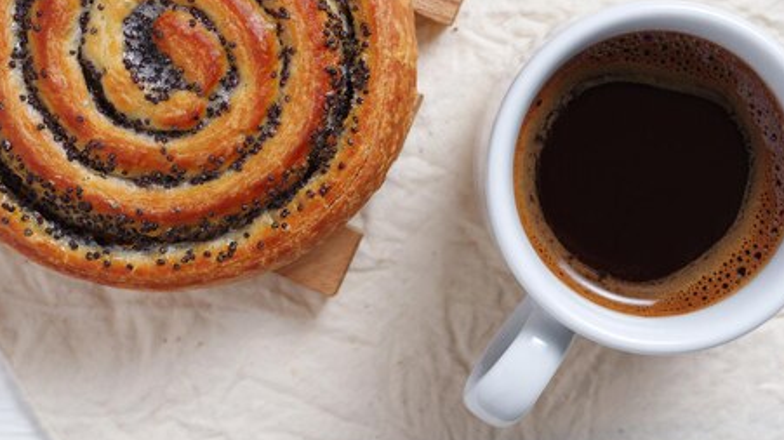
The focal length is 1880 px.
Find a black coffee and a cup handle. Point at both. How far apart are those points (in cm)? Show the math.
Black coffee: at (654, 174), depth: about 44.2 cm
Cup handle: at (517, 366), depth: about 39.9 cm
Offset in the image plane: about 5.3 cm
Depth offset = 44.2 - 39.9 = 4.3 cm
Straight-line distance = sqrt(offset in the image plane^2 + depth offset^2) = sqrt(5.3^2 + 4.3^2) = 6.8 cm
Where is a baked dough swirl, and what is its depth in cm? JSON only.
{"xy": [162, 32], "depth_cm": 40.7}
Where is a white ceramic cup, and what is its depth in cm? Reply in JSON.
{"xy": [593, 320], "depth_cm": 40.7}
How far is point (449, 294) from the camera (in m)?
0.473
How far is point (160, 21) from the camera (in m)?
0.406
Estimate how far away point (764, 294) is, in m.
0.413
